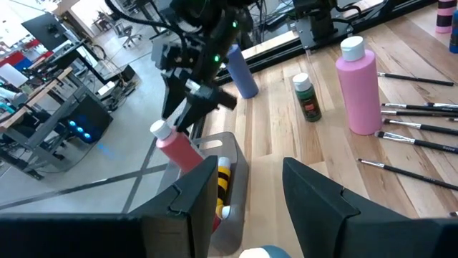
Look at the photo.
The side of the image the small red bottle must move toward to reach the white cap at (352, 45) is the right.
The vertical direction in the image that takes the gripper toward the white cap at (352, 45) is up.
